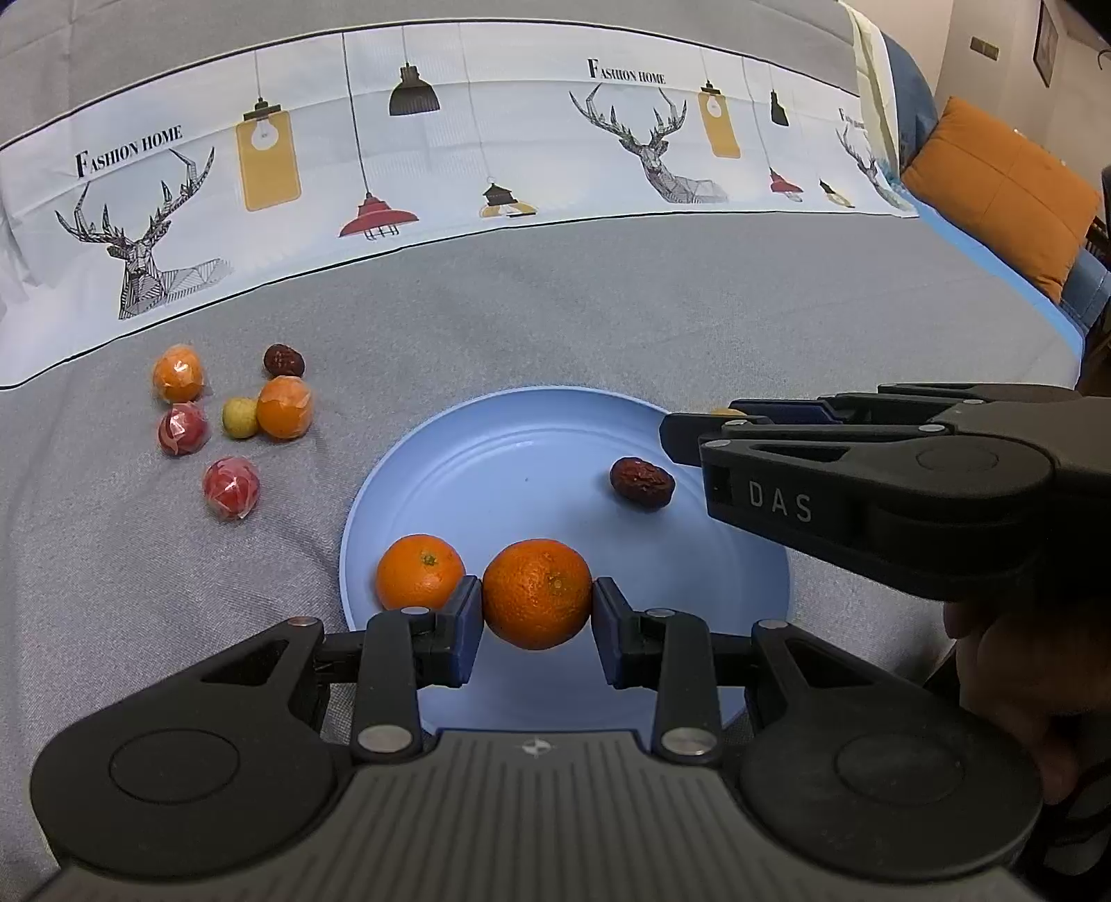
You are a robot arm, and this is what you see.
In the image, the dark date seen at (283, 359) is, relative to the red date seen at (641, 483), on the left.
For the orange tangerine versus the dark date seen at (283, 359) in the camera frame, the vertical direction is down.
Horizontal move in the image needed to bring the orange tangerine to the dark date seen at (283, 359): left.
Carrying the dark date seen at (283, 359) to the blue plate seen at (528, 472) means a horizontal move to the right in the frame.
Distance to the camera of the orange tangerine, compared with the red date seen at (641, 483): closer.
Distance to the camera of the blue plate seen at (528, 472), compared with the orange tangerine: farther.
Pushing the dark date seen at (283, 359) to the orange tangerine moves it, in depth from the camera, closer
